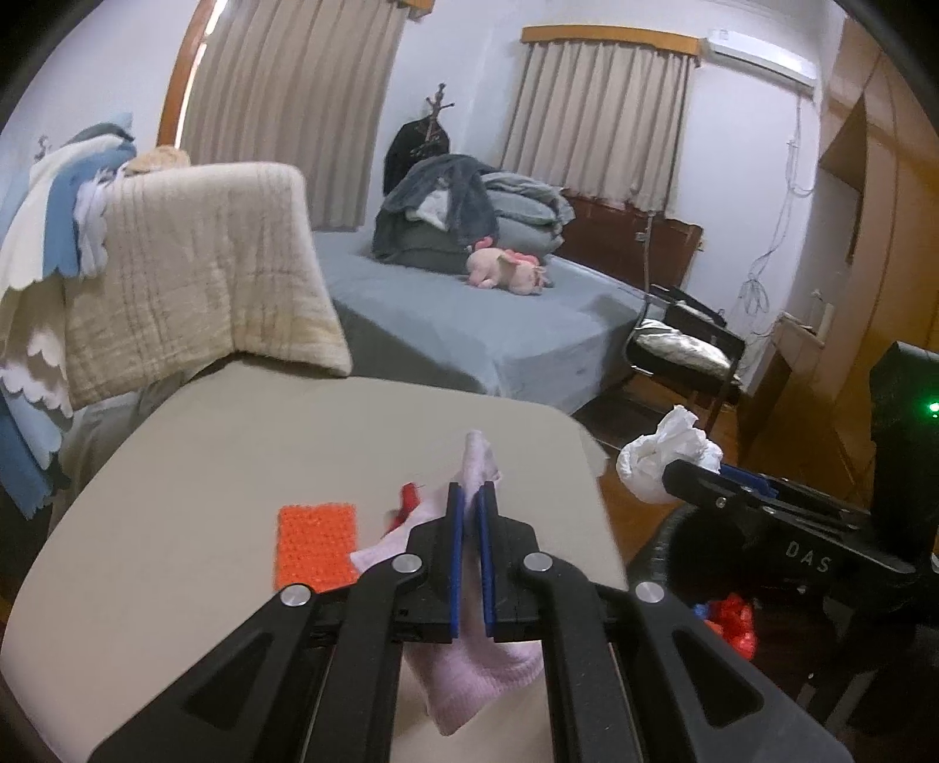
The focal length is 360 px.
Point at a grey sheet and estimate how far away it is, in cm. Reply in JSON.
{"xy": [418, 327], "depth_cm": 84.3}
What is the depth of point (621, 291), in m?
1.852
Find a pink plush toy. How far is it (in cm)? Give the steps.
Location: (490, 266)
Endpoints: (469, 256), (542, 288)
Size in the image = √((542 - 469)² + (288 - 256)²) = 80 px
Real size ≈ 30.1 cm
Depth = focal length × real size / size in the image = 360 × 30.1 / 80 = 135.4 cm
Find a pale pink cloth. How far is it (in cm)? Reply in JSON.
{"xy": [464, 674], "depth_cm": 10.0}
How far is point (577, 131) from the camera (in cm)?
206.8
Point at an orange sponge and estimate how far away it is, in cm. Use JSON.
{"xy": [314, 536], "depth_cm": 26.1}
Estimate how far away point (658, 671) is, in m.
0.044
